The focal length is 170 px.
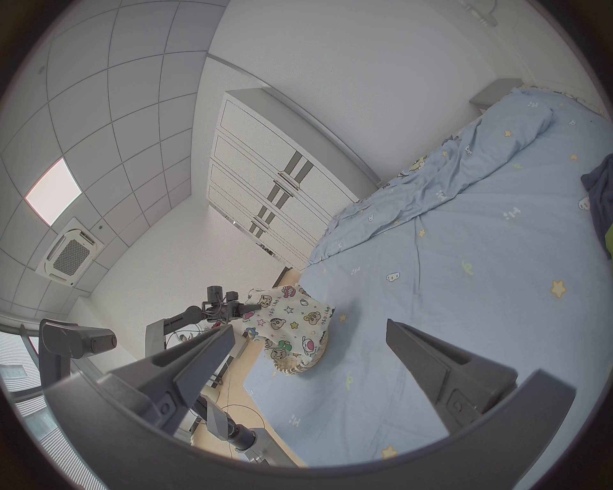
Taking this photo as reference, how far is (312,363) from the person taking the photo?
1.512ft

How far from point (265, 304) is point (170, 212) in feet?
12.95

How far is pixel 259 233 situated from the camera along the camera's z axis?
2.33m

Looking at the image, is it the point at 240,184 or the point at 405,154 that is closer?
the point at 405,154

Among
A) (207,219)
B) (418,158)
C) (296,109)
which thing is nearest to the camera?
(418,158)

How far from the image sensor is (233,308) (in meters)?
0.46

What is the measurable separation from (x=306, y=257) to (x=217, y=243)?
2.28 metres

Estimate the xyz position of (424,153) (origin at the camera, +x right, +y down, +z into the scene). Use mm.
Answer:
(1084, -842, 1187)

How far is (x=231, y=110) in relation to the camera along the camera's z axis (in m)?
1.12

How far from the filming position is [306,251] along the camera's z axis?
2.16 meters

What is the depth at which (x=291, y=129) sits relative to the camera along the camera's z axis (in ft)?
4.00

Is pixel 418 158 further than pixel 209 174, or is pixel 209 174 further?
pixel 209 174

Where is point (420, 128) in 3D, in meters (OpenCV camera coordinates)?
(1.001, -1.019, 1.060)

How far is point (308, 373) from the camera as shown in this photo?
1.636ft

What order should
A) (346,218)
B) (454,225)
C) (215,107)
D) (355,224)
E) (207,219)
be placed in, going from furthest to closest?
(207,219) → (215,107) → (346,218) → (355,224) → (454,225)

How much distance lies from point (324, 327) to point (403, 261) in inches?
13.77

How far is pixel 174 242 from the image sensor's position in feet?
9.61

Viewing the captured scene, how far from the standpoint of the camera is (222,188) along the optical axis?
1.95m

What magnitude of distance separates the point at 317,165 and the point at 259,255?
2.92m

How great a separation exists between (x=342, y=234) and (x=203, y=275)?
3.16 metres

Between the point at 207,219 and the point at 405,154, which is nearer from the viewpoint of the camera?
the point at 405,154

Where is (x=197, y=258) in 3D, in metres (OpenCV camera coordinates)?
(-2.264, 0.256, 3.089)

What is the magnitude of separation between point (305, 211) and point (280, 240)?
705 mm
